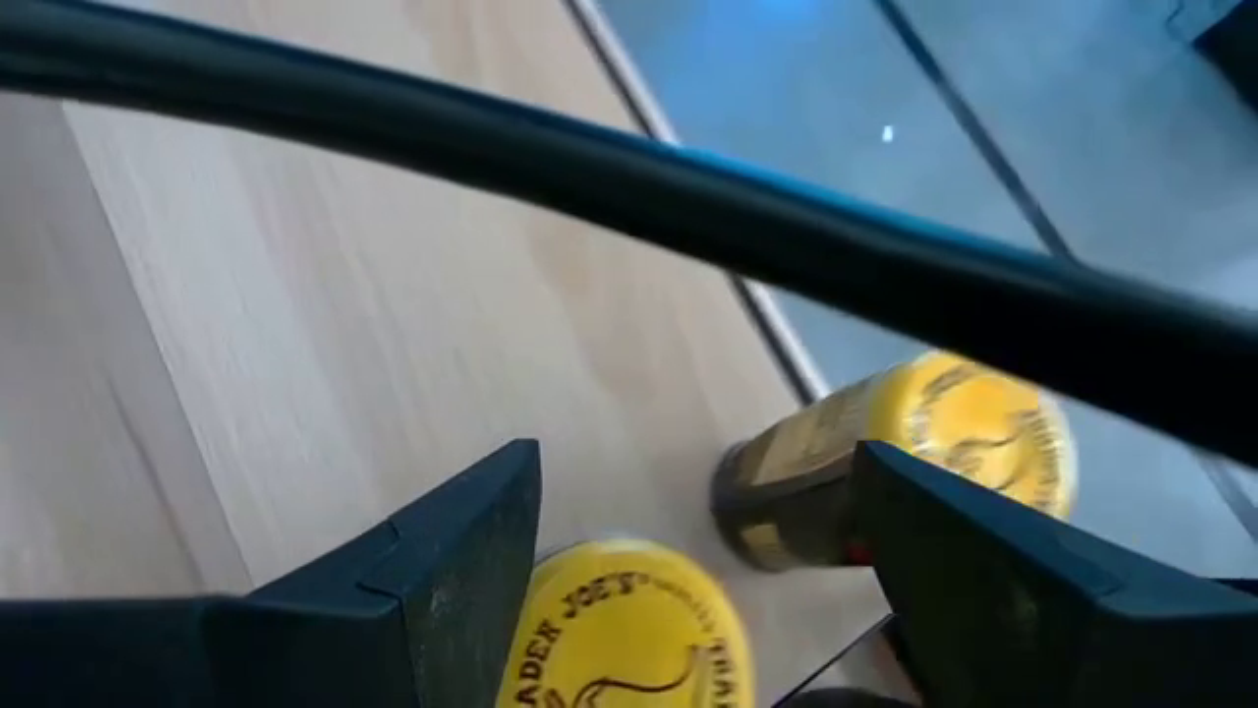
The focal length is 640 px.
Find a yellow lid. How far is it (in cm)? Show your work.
Location: (968, 415)
Edge pixels: (882, 381), (1074, 464)
Span in the image = sqrt((1074 - 882)**2 + (464 - 381)**2) = 209 px
True span ~ 4.8 cm
Distance = focal length * true span / span in the image = 640 * 4.8 / 209 = 14.7 cm
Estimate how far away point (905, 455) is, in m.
0.10
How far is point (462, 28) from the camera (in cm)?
27.6
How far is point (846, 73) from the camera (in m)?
1.70
